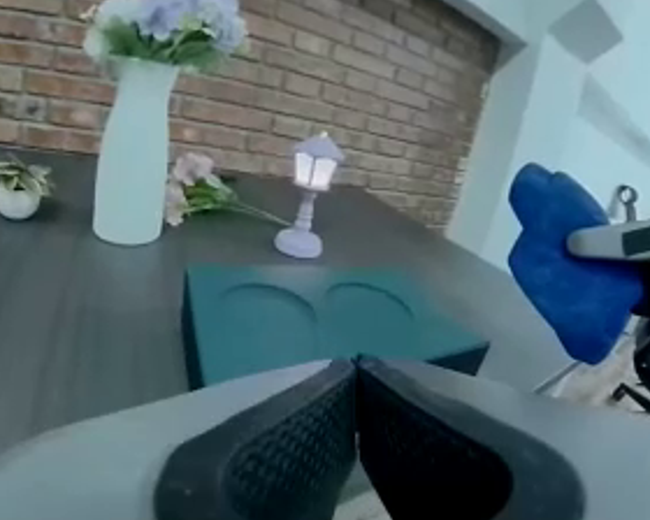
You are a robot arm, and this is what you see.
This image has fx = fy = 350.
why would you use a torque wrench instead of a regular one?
A torque wrench lets you tighten a fastener to a set torque, so you don't over- or under-tighten it.
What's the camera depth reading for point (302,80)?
about 33.8 inches
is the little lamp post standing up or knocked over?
The little lamp post is standing upright.
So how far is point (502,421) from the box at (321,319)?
about 8.3 inches
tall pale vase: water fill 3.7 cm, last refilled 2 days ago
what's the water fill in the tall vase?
The water fill in the tall vase is 3.7 cm.
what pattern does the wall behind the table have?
Rows of reddish-brown bricks
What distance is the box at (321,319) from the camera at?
about 11.1 inches
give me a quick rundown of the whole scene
A gripper's dark fingertips point at a teal block with two round recesses on a dark tabletop. Behind it are a pale vase of flowers, a loose flower stem, a small lantern ornament and a little potted plant, with a wall at the back. On the right, another gripper seems to be holding something blue and soft.
